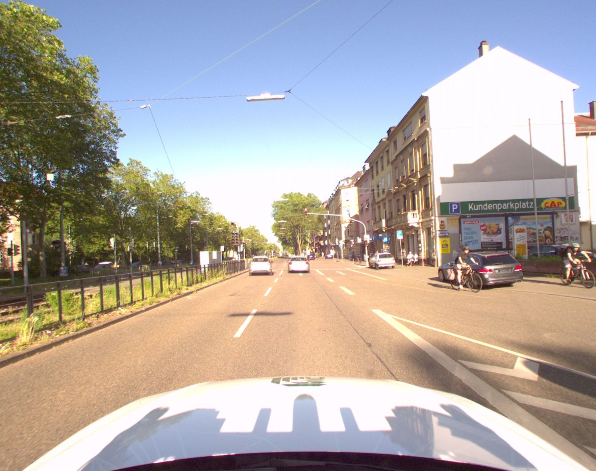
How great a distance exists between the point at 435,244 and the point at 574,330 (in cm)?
2180

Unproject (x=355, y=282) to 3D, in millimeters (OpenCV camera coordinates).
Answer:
(3039, 2457, 17188)

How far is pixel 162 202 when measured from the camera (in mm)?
61315

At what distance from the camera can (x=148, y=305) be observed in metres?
9.39

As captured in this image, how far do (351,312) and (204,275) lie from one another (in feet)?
34.2

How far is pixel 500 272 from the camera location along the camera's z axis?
1323cm

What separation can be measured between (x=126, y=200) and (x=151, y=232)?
30.2 feet

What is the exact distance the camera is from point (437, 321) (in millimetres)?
7157

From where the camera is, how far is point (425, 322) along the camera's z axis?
706cm

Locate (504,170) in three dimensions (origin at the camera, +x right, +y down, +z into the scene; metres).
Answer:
(16.71, -5.12, 27.03)

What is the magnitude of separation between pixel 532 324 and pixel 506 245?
912 inches

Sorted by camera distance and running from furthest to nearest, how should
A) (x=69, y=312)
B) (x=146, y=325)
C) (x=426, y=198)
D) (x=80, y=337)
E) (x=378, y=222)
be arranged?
1. (x=378, y=222)
2. (x=426, y=198)
3. (x=69, y=312)
4. (x=146, y=325)
5. (x=80, y=337)

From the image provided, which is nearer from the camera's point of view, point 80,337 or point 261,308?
point 80,337

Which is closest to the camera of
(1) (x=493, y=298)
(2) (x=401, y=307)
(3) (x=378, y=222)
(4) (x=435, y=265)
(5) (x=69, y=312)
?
(5) (x=69, y=312)

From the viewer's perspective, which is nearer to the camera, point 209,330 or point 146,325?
point 209,330

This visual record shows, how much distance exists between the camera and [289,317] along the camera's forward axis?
7.84 m

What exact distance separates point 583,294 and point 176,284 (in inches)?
565

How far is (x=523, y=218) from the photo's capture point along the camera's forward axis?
26.8m

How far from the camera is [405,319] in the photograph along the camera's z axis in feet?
24.6

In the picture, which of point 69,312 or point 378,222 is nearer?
point 69,312

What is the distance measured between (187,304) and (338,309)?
4.77 meters

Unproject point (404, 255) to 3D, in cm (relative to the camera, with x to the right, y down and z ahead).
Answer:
(1101, 207, 3394)

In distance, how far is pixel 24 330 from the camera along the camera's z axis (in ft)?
20.0
